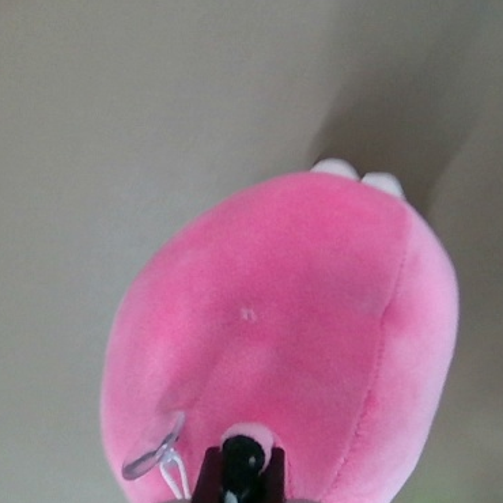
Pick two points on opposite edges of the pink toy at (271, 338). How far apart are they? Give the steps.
True size: about 12.5 cm
Opposite edges: (114, 324), (450, 356)
Size in the image = sqrt((450 - 114)^2 + (356 - 324)^2) = 338 px
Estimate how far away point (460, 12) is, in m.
0.432
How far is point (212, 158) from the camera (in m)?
0.526
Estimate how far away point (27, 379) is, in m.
0.738
